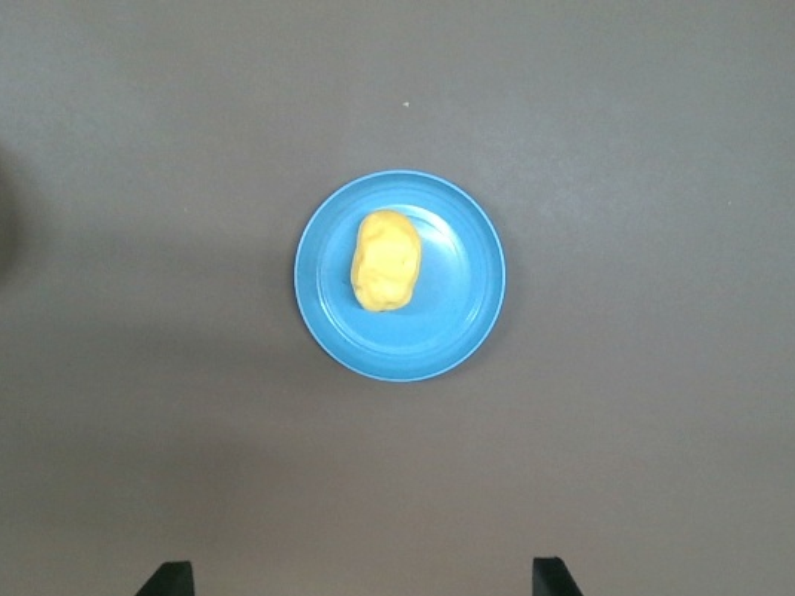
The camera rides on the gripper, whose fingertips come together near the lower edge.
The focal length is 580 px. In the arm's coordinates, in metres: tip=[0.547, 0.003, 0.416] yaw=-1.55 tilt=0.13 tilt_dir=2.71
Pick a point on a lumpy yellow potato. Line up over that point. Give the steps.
Lumpy yellow potato: at (387, 260)
Where the gripper would land: (410, 322)
Error right in the picture ~ -0.019 m
Error up in the picture ~ 0.062 m
Picture right, in the arm's axes = (cos(yaw), sin(yaw)) = (cos(-1.55), sin(-1.55)) = (0.021, -1.000)
Picture up, in the arm's axes = (-sin(yaw), cos(yaw)) = (1.000, 0.021)
Move = error right * picture right + error up * picture up = -0.019 * (0.021, -1.000) + 0.062 * (1.000, 0.021) = (0.062, 0.020) m
New position = tip + move = (0.547, 0.003) + (0.062, 0.020) = (0.609, 0.023) m
Length of the move = sqrt(0.062**2 + 0.020**2) = 0.065 m
Lined up before moving (within 0.02 m)? 0.065 >= 0.02, so no
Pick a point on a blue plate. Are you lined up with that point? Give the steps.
Blue plate: at (413, 342)
Where the gripper would land: (410, 322)
Error right in the picture ~ 0.004 m
Error up in the picture ~ -0.020 m
Picture right, in the arm's axes = (cos(yaw), sin(yaw)) = (cos(-1.55), sin(-1.55)) = (0.021, -1.000)
Picture up, in the arm's axes = (-sin(yaw), cos(yaw)) = (1.000, 0.021)
Move = error right * picture right + error up * picture up = 0.004 * (0.021, -1.000) + (-0.020) * (1.000, 0.021) = (-0.020, -0.004) m
New position = tip + move = (0.547, 0.003) + (-0.020, -0.004) = (0.527, -0.001) m
Length of the move = sqrt((-0.020)**2 + (-0.004)**2) = 0.02040 m
Lined up (within 0.02 m)? 0.02040 >= 0.02, so no
